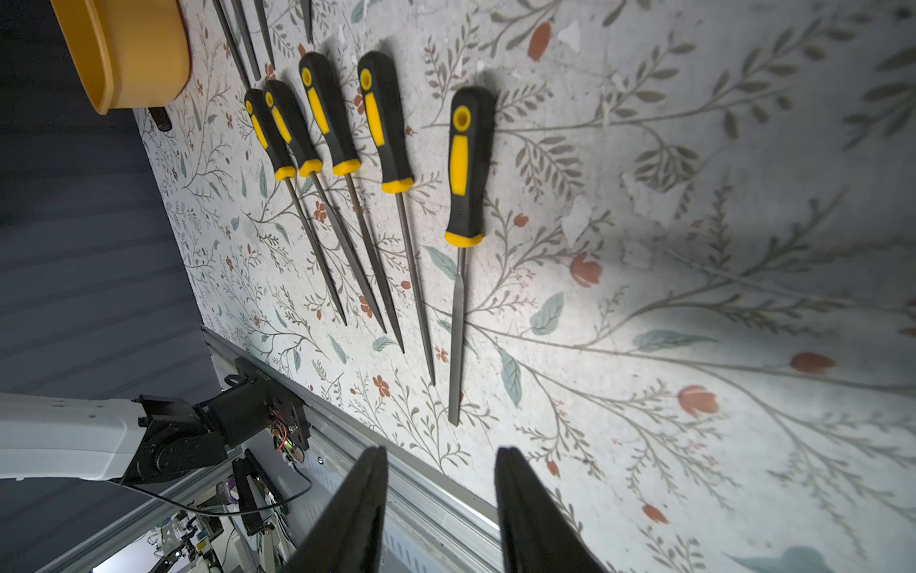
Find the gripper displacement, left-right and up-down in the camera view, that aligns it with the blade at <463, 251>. 0.8cm to the right, 3.0cm up
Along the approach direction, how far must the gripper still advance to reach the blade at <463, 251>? about 8.3cm
